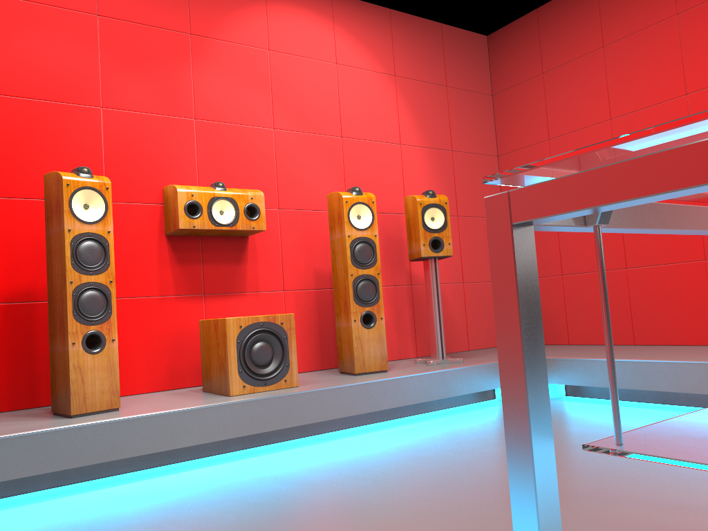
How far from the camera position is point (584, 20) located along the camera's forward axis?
4239 millimetres

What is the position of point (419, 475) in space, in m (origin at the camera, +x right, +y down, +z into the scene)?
(0.23, 0.75, 2.18)

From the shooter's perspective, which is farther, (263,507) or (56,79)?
(56,79)

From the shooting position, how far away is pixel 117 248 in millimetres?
3176

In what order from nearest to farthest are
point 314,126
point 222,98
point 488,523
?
point 488,523 → point 222,98 → point 314,126

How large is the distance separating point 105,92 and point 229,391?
1707 millimetres

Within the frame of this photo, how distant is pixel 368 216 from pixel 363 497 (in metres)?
1.80

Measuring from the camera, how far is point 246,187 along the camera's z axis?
11.9ft

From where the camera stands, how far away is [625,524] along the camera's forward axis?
1584 millimetres

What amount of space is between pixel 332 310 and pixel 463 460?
5.53ft

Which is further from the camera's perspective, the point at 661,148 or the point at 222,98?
the point at 222,98

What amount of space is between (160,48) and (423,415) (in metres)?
2.50

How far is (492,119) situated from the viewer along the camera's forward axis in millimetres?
4913

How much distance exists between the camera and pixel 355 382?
298 centimetres

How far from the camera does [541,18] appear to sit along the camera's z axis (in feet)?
14.9

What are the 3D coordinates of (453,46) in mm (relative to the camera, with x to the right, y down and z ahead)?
(774, -1695, 4750)

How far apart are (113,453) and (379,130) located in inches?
108

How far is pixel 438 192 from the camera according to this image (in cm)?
450

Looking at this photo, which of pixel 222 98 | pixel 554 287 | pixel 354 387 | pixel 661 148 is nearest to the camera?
pixel 661 148

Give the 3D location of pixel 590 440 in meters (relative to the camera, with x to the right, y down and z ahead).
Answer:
(0.97, 0.72, 2.52)

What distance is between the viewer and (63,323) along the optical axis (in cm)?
252

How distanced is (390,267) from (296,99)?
126 cm

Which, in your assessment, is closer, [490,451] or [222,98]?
[490,451]
